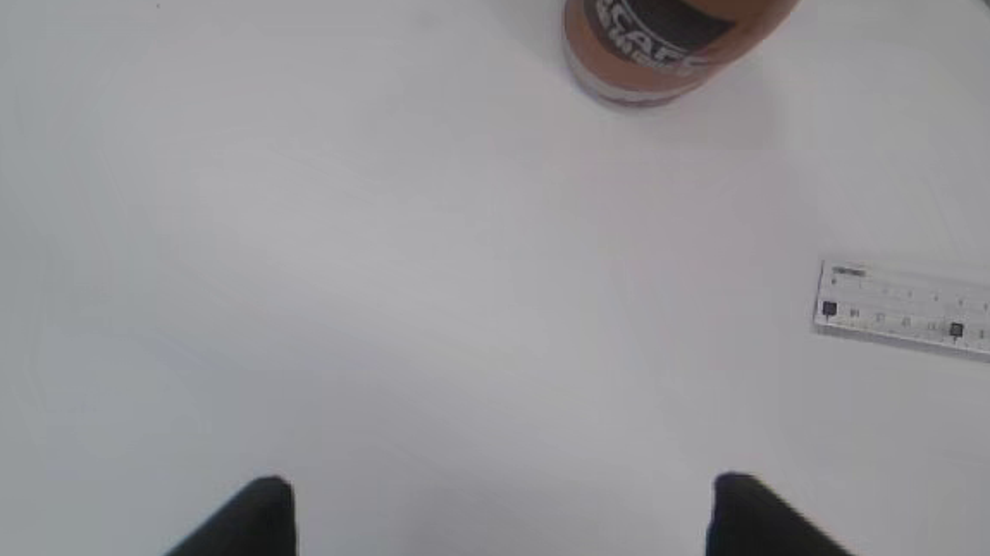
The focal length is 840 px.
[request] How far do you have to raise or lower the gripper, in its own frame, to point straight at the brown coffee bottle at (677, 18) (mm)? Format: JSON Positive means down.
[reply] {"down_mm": -65}
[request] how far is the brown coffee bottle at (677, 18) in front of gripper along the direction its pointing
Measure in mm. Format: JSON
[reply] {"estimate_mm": 141}
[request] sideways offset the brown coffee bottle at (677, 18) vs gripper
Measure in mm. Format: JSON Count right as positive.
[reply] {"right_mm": 48}
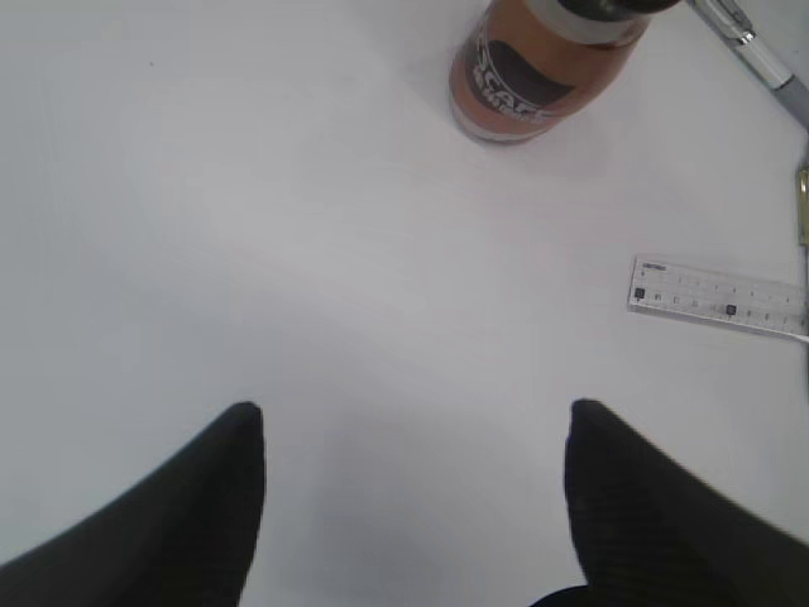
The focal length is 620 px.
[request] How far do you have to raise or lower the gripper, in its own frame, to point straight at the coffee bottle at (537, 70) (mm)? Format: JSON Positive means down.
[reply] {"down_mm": -63}
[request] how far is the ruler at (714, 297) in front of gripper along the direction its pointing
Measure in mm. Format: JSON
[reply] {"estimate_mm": 208}
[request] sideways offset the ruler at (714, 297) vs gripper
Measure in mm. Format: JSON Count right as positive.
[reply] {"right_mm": 161}
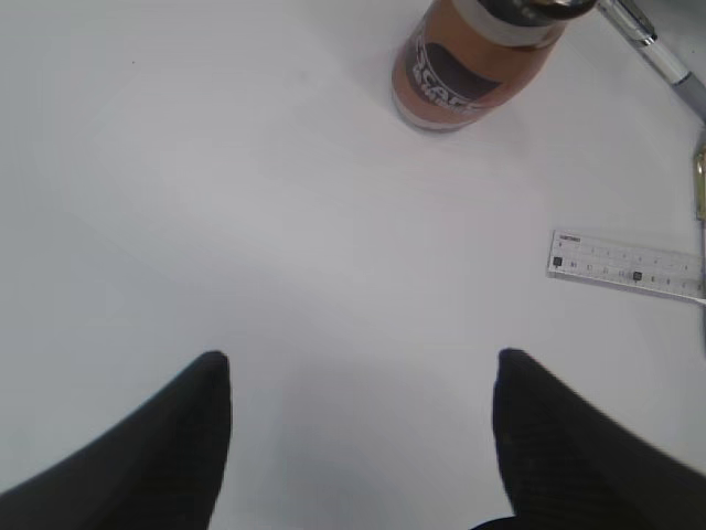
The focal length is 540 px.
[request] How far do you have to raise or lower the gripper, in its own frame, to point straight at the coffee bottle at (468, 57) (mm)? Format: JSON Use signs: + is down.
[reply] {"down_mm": -65}
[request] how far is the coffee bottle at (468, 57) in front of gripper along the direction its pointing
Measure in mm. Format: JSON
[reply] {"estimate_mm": 134}
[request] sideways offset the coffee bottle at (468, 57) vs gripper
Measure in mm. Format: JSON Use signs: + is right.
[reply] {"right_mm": 44}
